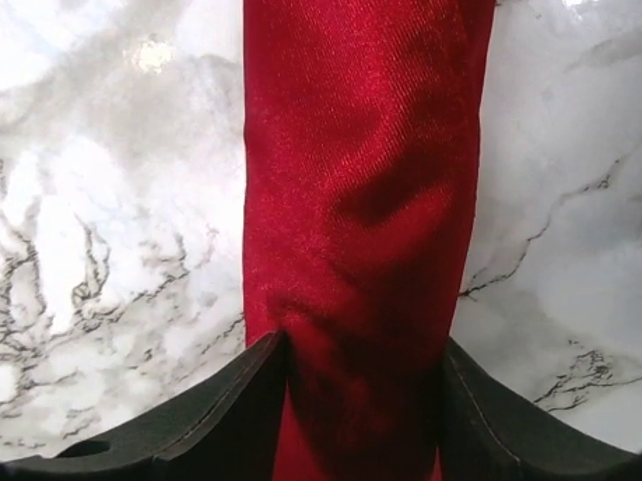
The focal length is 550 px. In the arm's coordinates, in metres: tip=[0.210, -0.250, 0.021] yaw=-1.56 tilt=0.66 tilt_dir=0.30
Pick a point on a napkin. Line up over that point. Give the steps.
Napkin: at (365, 148)
Going straight down, the gripper lands at: (357, 348)
Offset right in the picture ≈ 0.009 m
Offset up in the picture ≈ 0.054 m
Picture right, in the arm's axes = (cos(yaw), sin(yaw)) = (cos(-1.56), sin(-1.56)) = (0.011, -1.000)
Picture up, in the arm's axes = (-sin(yaw), cos(yaw)) = (1.000, 0.011)
Move = offset right × picture right + offset up × picture up = 0.009 × (0.011, -1.000) + 0.054 × (1.000, 0.011) = (0.054, -0.008) m
New position = tip + move = (0.210, -0.250) + (0.054, -0.008) = (0.264, -0.258) m
Distance to move = √(0.054² + (-0.008)²) = 0.055 m
Lined up before the move (within 0.02 m)? 0.055 ≥ 0.02, so no
